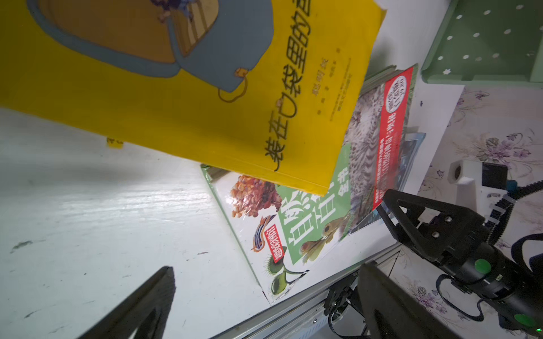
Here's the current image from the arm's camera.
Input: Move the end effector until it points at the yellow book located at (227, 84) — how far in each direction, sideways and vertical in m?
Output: 0.02 m to the left / 0.08 m up
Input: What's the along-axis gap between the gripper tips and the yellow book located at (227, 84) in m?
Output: 0.05 m
